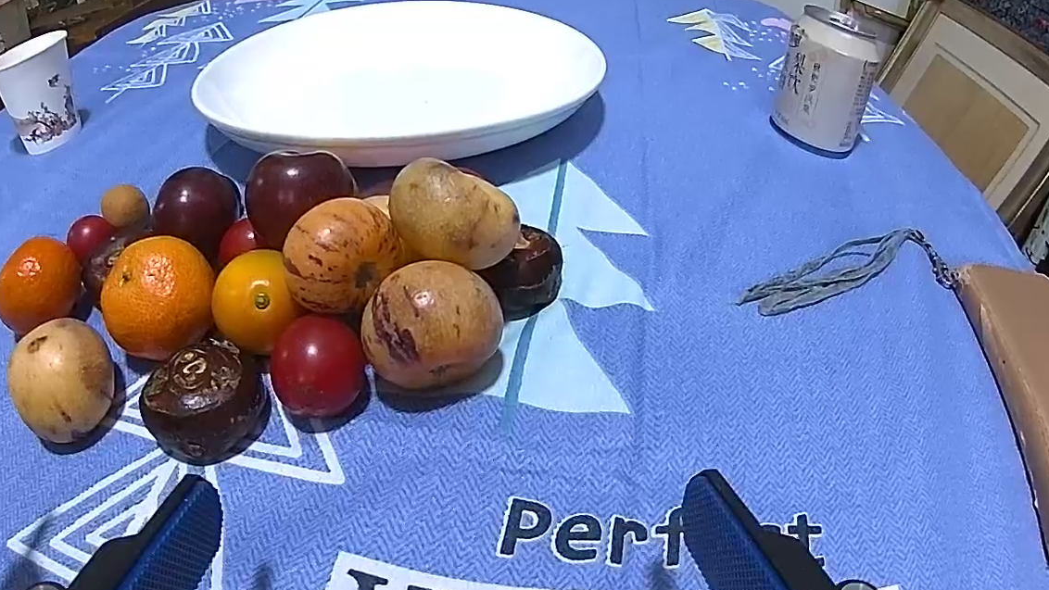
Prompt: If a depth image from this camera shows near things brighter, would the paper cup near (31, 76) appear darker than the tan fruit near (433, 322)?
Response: Yes.

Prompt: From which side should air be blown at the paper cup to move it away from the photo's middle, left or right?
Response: Right.

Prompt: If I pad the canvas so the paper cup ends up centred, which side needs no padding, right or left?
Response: Right.

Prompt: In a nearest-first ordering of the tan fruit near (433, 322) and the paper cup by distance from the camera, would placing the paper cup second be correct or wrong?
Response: Correct.

